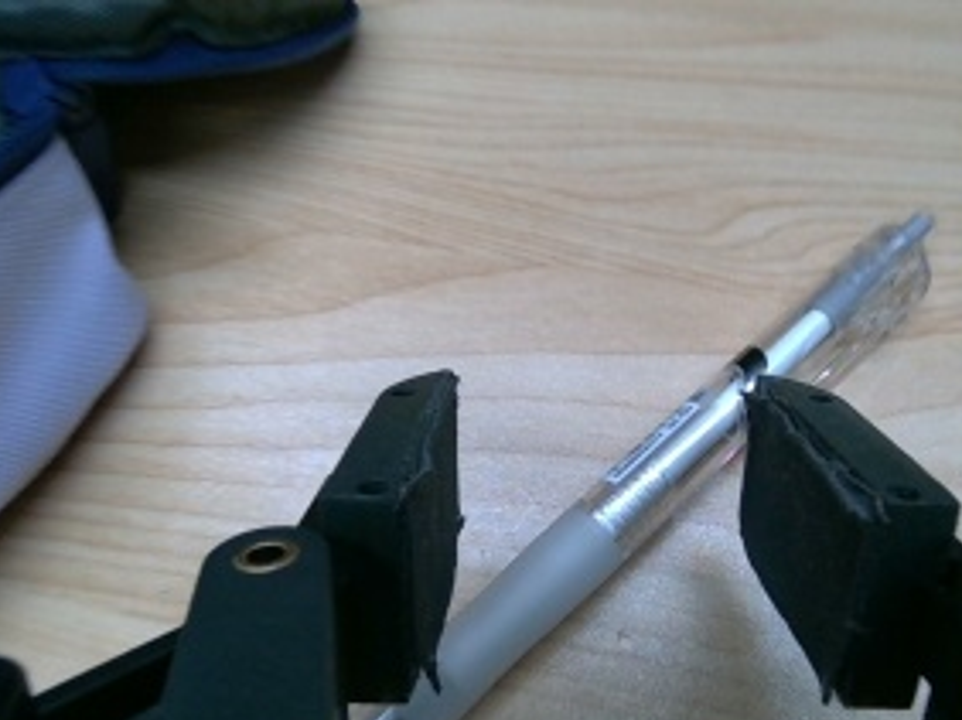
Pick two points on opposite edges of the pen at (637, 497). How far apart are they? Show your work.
Real size ≈ 1.1 cm
Edge pixels: (611, 468), (659, 521)
Size in the image = √((659 - 611)² + (521 - 468)²) = 72 px
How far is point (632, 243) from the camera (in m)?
0.16
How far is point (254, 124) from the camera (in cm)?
18.4
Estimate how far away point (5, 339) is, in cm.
11.4
